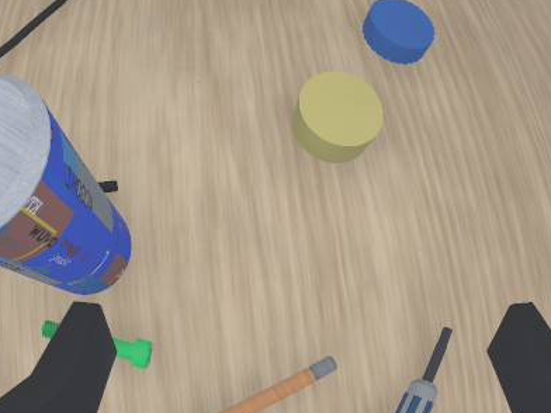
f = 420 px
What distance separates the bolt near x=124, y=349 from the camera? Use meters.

0.194 metres

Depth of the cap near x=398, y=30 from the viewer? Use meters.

0.276 metres

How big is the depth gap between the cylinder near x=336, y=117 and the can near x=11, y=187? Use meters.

0.147 metres

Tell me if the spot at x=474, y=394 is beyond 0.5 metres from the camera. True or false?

False

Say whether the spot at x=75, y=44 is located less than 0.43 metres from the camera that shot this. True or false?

True

